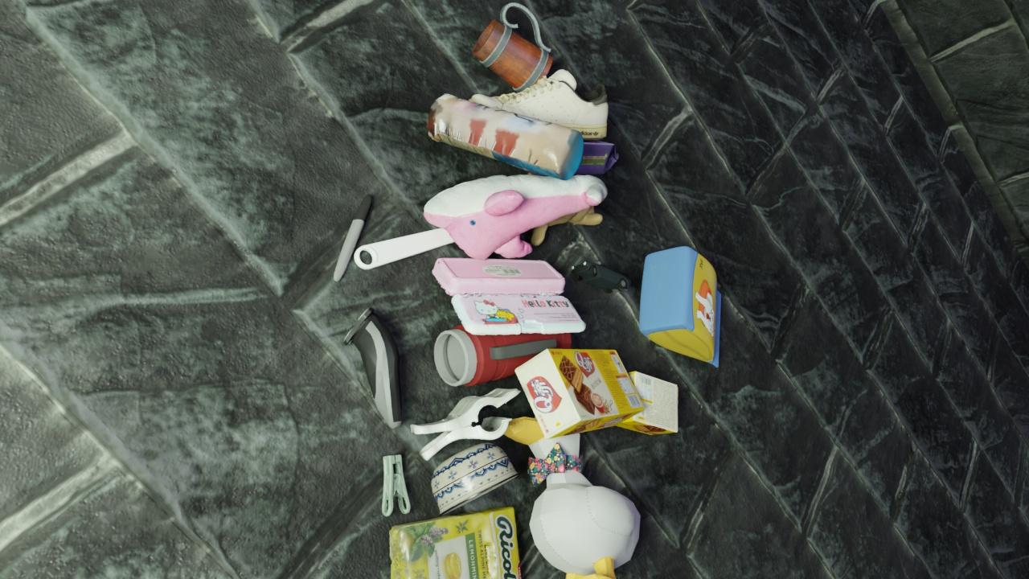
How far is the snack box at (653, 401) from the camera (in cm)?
122.0
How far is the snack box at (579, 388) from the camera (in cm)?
107.9
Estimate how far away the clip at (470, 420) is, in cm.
97.4
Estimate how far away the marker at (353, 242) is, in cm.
99.2
